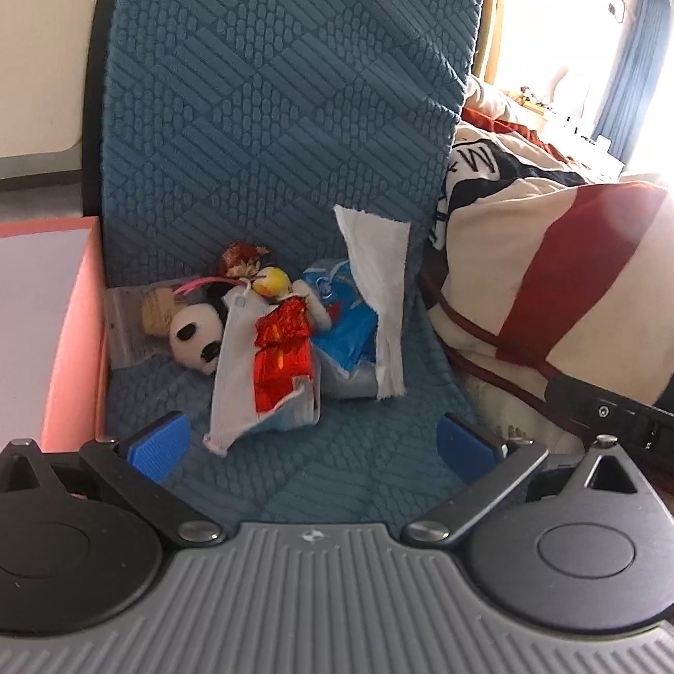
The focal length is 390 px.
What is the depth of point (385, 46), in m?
0.30
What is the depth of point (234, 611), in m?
0.04
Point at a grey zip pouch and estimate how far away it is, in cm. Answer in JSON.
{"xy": [127, 330], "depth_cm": 35.6}
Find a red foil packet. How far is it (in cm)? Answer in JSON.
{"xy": [282, 353], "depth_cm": 33.1}
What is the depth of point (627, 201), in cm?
25.9
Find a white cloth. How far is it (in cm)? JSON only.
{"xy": [378, 291], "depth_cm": 37.0}
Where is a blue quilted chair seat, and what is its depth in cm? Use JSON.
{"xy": [341, 467], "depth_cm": 31.5}
